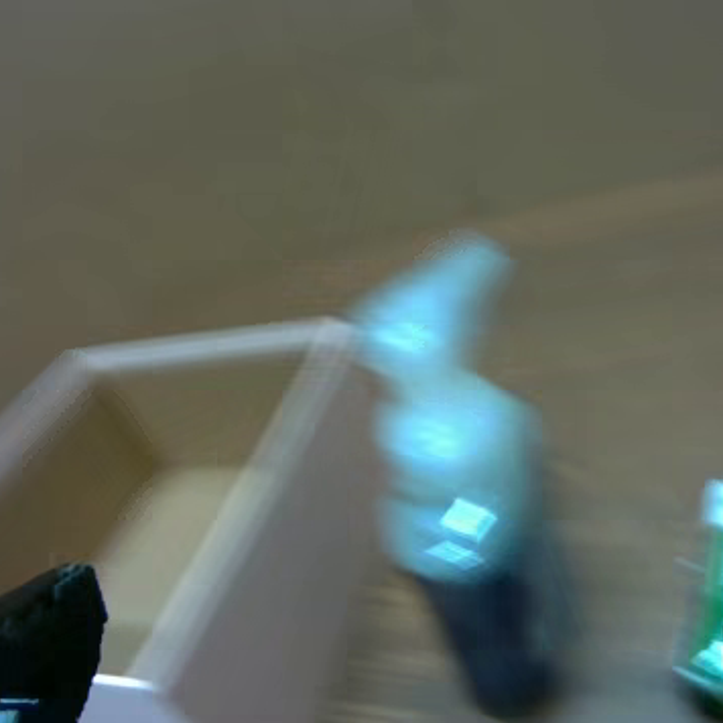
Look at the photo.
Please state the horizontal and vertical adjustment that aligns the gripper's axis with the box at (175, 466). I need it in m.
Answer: To line the gripper up with the box at (175, 466) in its own frame, it should move 0.161 meters to the left and 0.181 meters down.
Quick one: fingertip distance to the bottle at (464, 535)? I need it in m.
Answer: I estimate 0.114 meters.
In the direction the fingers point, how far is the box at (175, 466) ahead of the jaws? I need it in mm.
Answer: Roughly 310 millimeters.
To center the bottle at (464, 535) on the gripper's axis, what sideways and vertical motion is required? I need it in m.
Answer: Go 0.017 meters to the right and 0.063 meters down.
